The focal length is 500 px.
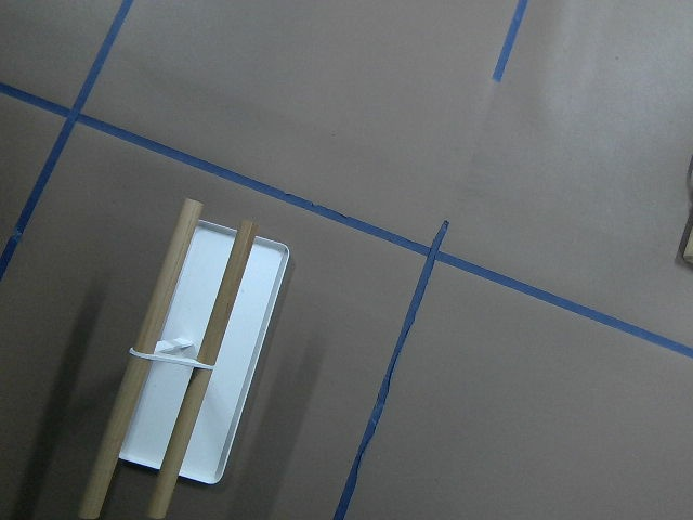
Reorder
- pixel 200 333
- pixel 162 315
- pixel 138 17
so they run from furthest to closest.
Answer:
pixel 138 17, pixel 200 333, pixel 162 315

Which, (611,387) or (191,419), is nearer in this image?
(191,419)

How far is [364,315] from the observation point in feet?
1.694

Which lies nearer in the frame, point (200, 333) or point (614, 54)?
point (200, 333)

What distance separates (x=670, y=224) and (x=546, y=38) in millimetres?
247

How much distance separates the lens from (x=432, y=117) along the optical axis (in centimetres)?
54.6

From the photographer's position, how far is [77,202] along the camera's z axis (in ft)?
1.690

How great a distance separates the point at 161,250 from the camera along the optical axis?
0.514 m

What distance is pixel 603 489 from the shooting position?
0.508 meters

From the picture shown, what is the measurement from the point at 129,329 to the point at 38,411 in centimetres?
11.4

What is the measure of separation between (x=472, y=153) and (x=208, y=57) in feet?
0.991

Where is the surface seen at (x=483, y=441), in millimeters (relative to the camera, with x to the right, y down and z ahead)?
(137, 180, 507)

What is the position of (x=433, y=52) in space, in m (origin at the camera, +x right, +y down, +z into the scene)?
(0.095, -0.232, 0.555)

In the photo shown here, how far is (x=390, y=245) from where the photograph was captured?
0.527 m

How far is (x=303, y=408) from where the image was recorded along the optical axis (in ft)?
1.645

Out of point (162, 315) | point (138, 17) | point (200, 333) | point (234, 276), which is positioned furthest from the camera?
point (138, 17)

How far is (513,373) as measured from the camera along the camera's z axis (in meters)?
0.518

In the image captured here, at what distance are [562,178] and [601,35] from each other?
17.7 cm

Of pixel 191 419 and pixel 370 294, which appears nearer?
pixel 191 419

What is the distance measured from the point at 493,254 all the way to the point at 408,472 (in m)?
0.239

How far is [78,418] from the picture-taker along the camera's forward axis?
0.489 m

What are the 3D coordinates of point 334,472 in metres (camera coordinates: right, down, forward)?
(-0.013, 0.207, 0.496)

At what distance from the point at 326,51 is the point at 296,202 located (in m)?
0.171
